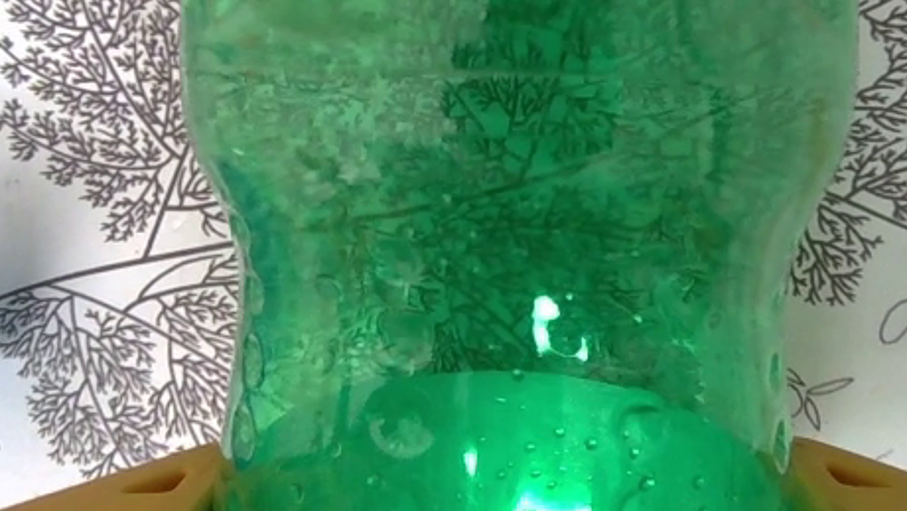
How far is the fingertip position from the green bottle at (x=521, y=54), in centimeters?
5.3 centimeters from the fingertips.
